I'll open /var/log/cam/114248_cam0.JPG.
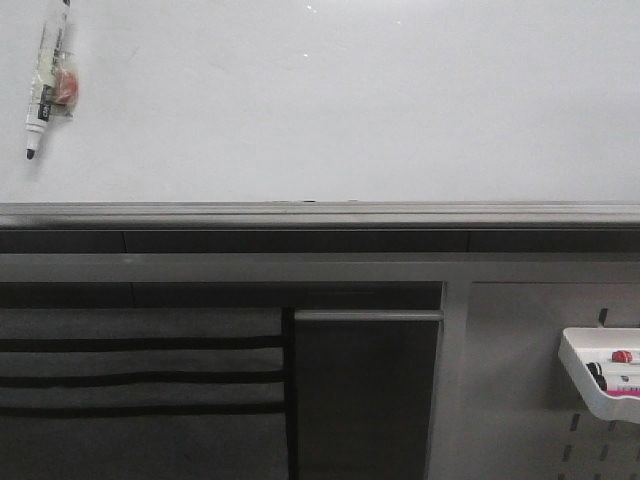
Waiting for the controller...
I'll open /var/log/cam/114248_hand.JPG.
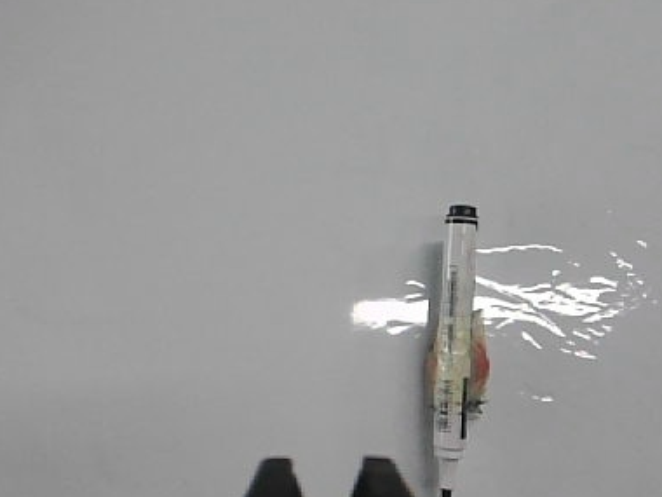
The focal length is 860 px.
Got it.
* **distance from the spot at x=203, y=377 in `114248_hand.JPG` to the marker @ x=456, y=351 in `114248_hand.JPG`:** 0.121 m
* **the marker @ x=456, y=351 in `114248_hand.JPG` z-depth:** 0.388 m
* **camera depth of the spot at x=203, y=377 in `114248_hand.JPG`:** 0.408 m
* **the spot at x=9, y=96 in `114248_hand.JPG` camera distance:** 0.424 m
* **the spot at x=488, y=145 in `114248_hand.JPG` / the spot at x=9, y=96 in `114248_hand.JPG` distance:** 0.236 m
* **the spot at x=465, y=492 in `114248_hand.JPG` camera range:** 0.406 m
